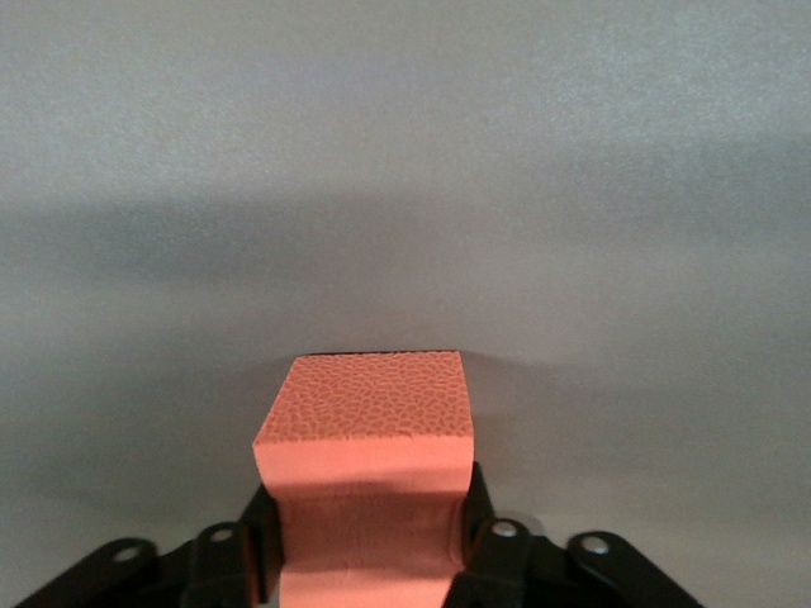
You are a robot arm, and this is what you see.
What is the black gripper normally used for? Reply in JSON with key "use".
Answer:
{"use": "grasping and holding objects"}
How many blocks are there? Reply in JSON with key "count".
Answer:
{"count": 1}
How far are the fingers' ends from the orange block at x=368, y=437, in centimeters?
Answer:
About 4.3 centimetres.
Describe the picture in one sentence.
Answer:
A black two-fingered gripper holds an orange-pink block with a textured face in front of a plain grey surface.
